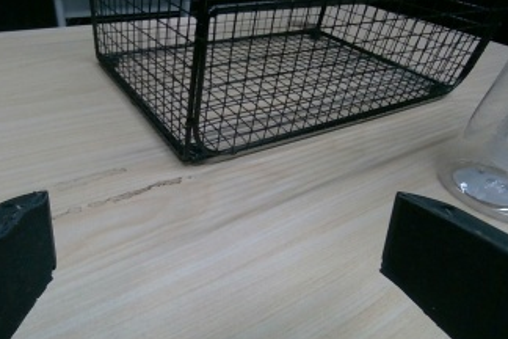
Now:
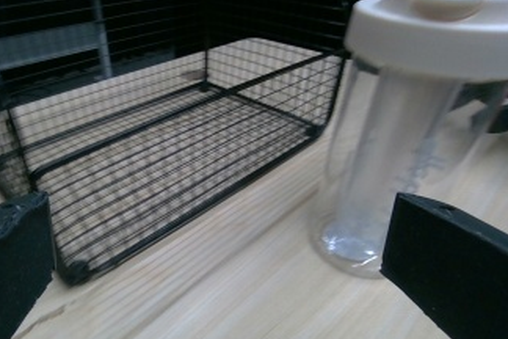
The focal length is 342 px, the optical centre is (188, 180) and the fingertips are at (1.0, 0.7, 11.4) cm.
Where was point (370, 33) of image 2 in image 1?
out of view
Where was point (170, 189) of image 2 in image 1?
[286, 105]
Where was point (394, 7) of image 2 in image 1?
out of view
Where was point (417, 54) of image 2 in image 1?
out of view
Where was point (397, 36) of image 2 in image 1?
out of view
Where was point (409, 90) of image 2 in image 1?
out of view
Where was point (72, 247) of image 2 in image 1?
[192, 130]
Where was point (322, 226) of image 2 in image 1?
[452, 169]
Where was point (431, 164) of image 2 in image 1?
out of view
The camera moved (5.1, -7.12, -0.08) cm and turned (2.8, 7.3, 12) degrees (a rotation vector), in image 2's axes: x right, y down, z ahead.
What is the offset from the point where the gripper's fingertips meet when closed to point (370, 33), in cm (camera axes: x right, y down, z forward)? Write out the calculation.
Same point in image 1: out of view, so can't triangulate
Estimated depth ≈ 16.0 cm
Right of the camera = (x − centre x) × depth / focal length = (370 − 188) × 16.0 / 342 = 8.5 cm
Down from the camera = (y − centre y) × depth / focal length = (33 − 180) × 16.0 / 342 = -6.9 cm
From the fingertips = (right, down, depth) − fingertips = (8.5, -6.9, 16.0) − (1.0, 0.7, 11.4) = (7.5, -7.6, 4.6) cm
Is that point where the fingertips would close? no
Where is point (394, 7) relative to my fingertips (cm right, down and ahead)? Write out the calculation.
Same point in image 1: out of view, so can't triangulate
Estimated depth ≈ 15.5 cm
Right of the camera ≈ 9.5 cm
Down from the camera ≈ -8.0 cm
From the fingertips = (right, down, depth) − fingertips = (9.5, -8.0, 15.5) − (1.0, 0.7, 11.4) = (8.5, -8.7, 4.1) cm
Is that point where the fingertips would close? no
